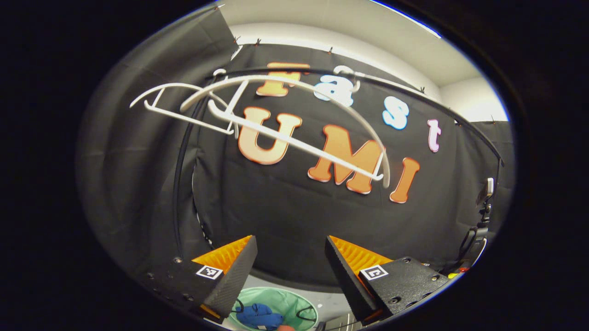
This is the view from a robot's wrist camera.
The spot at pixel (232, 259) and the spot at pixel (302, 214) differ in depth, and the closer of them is the spot at pixel (232, 259).
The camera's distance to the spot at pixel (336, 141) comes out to 0.683 m.
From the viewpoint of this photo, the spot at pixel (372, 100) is 0.669 m away.
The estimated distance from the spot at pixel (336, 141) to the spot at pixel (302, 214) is 0.465 m.
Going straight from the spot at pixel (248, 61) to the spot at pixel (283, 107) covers 0.530 m.
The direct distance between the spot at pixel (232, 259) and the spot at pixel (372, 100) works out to 0.917 m.
